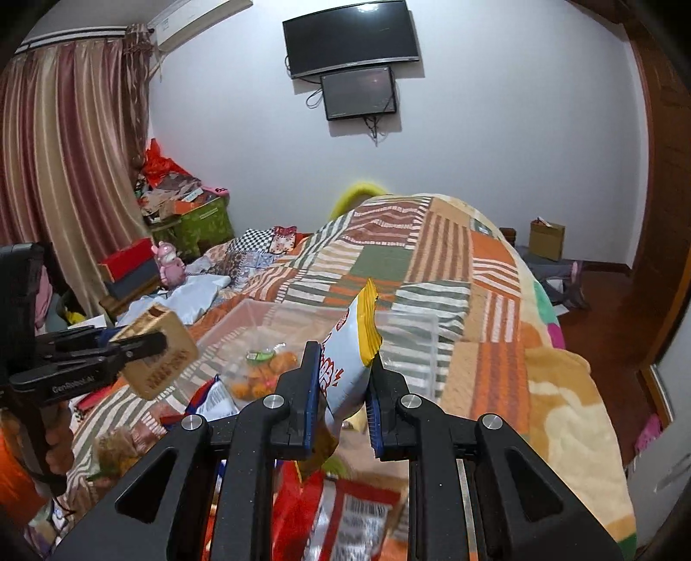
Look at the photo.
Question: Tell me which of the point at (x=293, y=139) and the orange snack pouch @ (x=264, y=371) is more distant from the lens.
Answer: The point at (x=293, y=139)

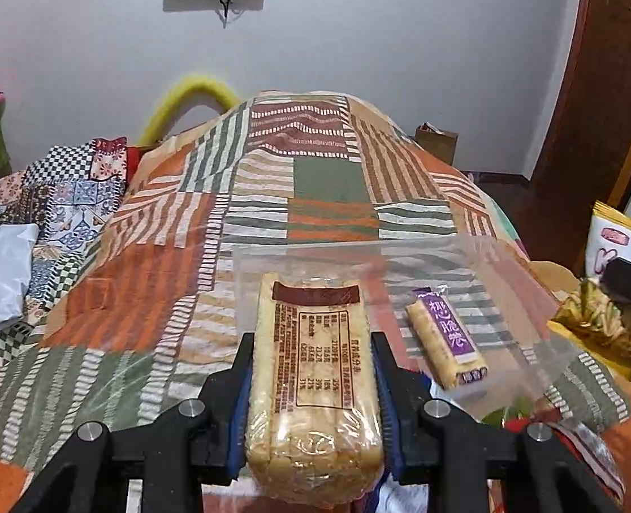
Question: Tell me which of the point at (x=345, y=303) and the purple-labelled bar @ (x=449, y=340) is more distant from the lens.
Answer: The purple-labelled bar @ (x=449, y=340)

